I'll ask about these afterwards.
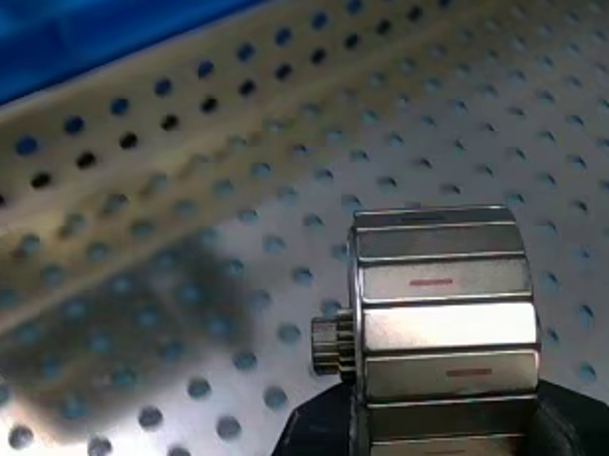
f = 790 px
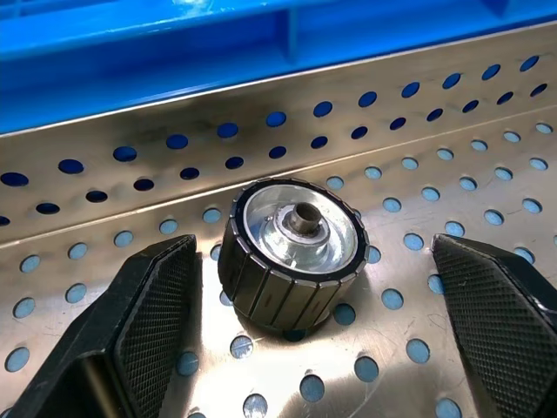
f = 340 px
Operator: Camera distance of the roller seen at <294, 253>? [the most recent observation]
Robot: Roughly 0.081 meters.
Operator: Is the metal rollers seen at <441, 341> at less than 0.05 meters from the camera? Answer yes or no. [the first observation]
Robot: No.
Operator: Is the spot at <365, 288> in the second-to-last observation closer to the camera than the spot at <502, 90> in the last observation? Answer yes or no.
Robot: Yes.
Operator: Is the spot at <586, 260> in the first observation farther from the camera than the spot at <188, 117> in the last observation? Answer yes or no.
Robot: Yes.
